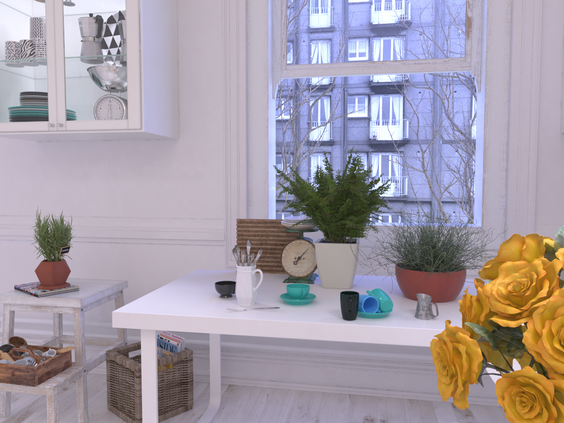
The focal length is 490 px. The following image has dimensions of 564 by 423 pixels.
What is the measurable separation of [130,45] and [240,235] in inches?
37.2

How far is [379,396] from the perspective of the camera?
91.1 inches

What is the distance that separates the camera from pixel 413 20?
2.39 m

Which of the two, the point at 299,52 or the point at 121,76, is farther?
the point at 299,52

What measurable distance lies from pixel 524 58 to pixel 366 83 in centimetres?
348

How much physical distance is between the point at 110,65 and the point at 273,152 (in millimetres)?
894

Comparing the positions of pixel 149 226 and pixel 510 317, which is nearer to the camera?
pixel 510 317

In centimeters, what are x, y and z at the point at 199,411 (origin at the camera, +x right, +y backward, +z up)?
(-37, -217, -89)

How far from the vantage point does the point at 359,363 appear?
239 cm

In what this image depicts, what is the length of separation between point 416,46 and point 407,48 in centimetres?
4

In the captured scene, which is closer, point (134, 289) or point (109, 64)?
point (109, 64)

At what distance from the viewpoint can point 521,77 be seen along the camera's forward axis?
7.16ft

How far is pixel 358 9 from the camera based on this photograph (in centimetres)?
244

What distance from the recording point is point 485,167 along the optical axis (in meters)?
2.27

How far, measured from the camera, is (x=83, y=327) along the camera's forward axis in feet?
6.75

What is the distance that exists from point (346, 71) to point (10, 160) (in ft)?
6.17

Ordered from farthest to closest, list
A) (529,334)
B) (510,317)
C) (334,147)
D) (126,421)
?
(334,147) > (126,421) > (510,317) > (529,334)

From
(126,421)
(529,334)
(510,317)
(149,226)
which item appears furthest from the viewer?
(149,226)

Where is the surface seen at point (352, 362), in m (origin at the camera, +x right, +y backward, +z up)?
(0.34, -2.40, -0.74)

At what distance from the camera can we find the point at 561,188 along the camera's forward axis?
2182mm

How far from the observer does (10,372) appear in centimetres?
185

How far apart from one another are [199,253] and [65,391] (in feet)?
3.01

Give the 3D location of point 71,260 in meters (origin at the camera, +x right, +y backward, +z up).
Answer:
(-1.14, -2.66, -0.27)
